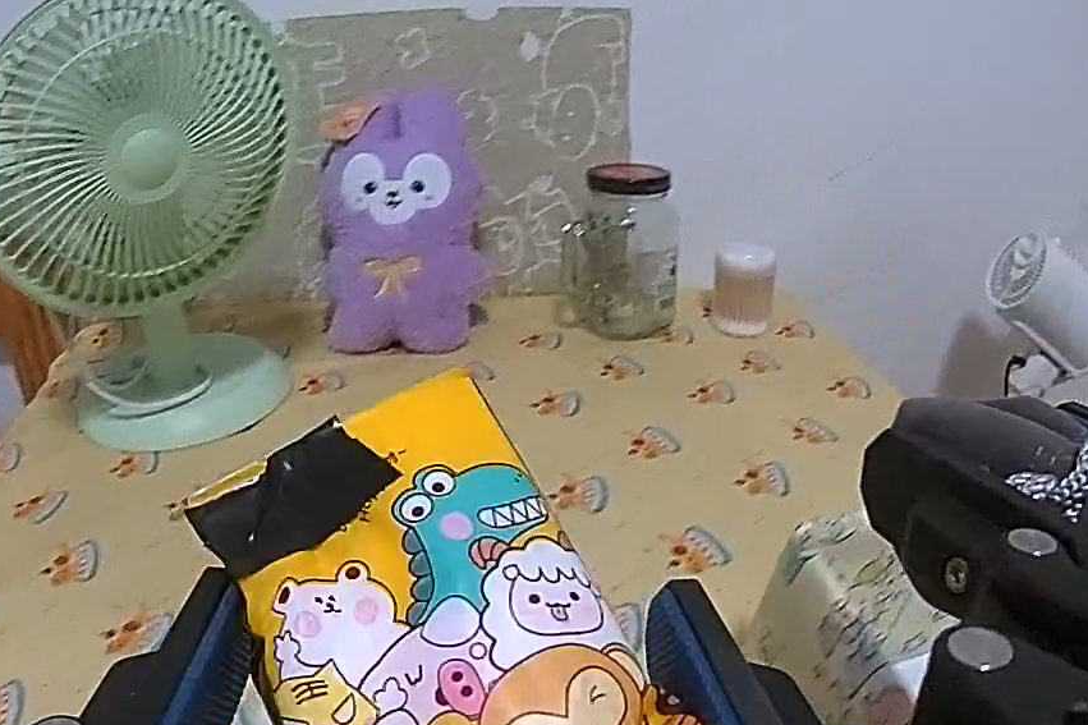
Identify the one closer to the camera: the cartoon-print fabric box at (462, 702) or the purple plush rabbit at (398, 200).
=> The cartoon-print fabric box.
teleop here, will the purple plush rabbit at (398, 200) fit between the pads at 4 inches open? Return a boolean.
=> False
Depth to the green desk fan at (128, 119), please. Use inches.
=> 15.9 inches.
